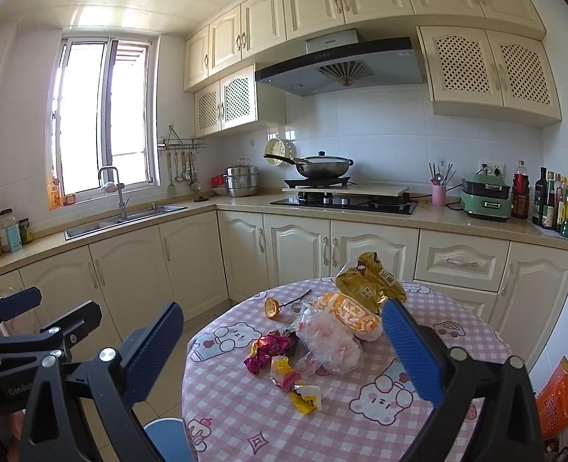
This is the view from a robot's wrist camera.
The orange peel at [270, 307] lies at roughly 0.47 metres from the camera.
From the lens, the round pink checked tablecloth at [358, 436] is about 0.20 metres away.
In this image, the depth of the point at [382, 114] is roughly 1.30 metres.
